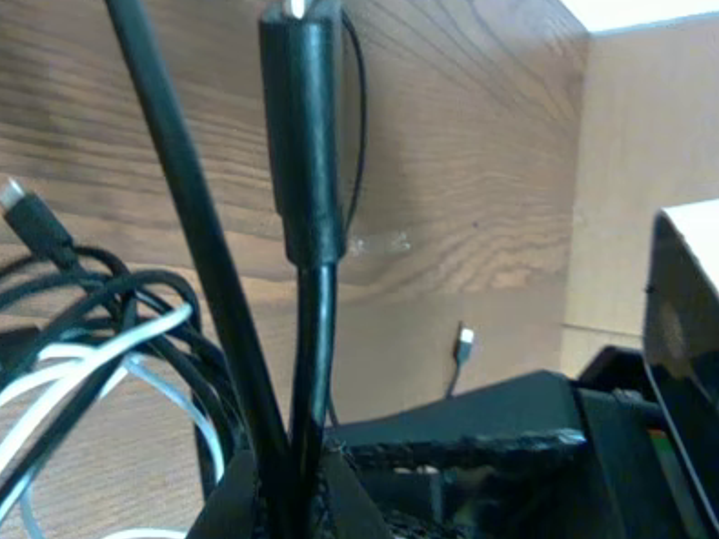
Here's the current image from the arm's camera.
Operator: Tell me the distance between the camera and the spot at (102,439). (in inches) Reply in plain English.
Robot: Close to 10.8 in.
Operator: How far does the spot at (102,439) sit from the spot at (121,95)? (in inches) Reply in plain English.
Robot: Just about 6.5 in.
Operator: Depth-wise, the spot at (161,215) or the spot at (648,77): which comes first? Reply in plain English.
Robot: The spot at (161,215) is closer.
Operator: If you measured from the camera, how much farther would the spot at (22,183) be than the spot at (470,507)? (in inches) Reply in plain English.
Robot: It's 3.1 in deeper.
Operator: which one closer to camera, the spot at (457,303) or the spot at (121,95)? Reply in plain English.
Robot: Should be the spot at (121,95).
